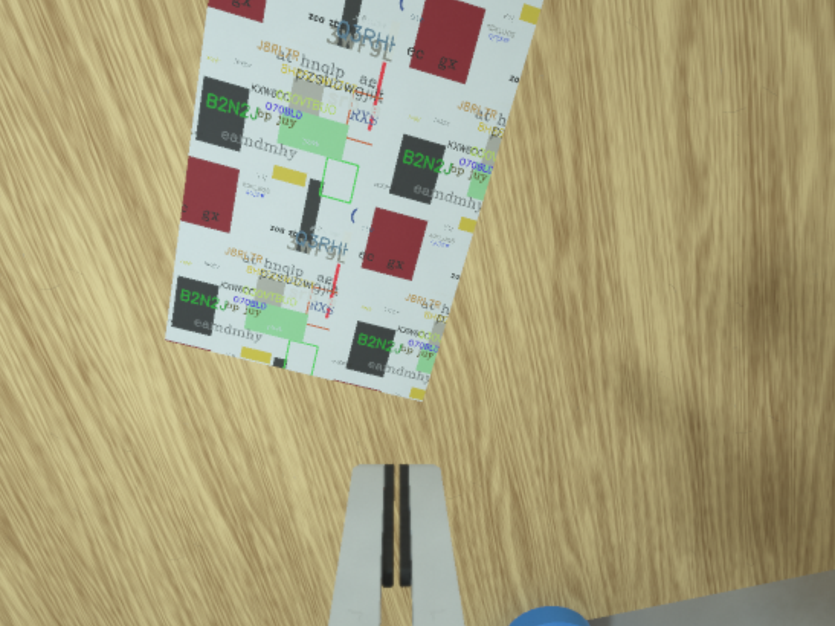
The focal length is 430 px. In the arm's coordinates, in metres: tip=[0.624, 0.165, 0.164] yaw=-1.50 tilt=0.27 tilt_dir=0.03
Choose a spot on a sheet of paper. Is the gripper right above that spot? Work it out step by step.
Sheet of paper: pixel (342, 162)
Where the gripper would land: (392, 285)
Offset right in the picture ≈ -0.035 m
Offset up in the picture ≈ 0.088 m
Picture right, in the arm's axes = (cos(yaw), sin(yaw)) = (cos(-1.50), sin(-1.50)) = (0.071, -0.997)
Picture up, in the arm's axes = (-sin(yaw), cos(yaw)) = (0.997, 0.071)
Move = offset right * picture right + offset up * picture up = -0.035 * (0.071, -0.997) + 0.088 * (0.997, 0.071) = (0.085, 0.041) m
Goal = tip + move = (0.624, 0.165) + (0.085, 0.041) = (0.709, 0.206) m
Length of the move = sqrt(0.085^2 + 0.041^2) = 0.094 m
Lined up (within 0.02 m)? 0.094 >= 0.02, so no
